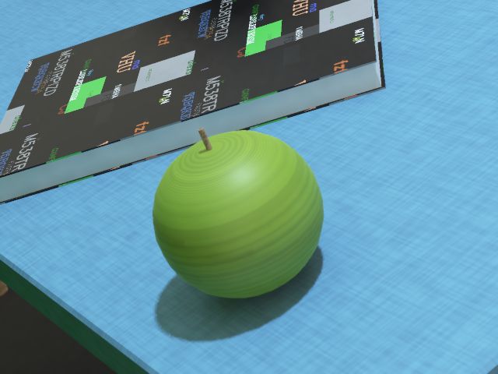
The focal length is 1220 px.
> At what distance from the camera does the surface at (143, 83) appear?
about 72.4 cm
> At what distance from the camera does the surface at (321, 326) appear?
about 49.4 cm
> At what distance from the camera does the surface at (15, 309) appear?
about 208.8 cm
